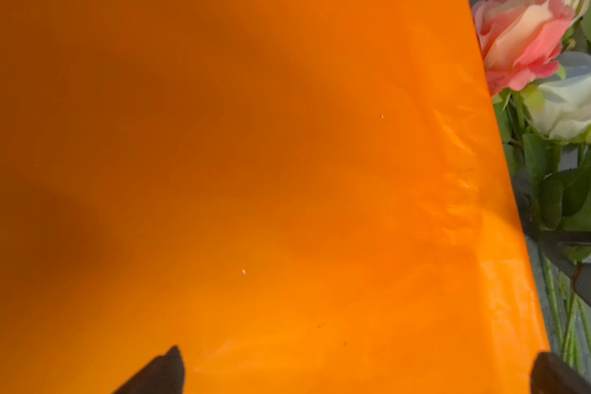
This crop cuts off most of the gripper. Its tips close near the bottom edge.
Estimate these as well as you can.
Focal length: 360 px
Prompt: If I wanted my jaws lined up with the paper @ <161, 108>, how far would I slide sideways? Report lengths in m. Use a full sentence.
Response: The sideways correction needed to align the end effector with the paper @ <161, 108> is 0.067 m to the left.

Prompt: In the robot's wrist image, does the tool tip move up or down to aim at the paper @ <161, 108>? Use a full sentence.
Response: To face the paper @ <161, 108> head-on, the arm should shift in its camera frame up.

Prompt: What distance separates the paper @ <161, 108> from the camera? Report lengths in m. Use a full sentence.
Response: Seen from the camera, the paper @ <161, 108> lies at a depth of 0.134 m.

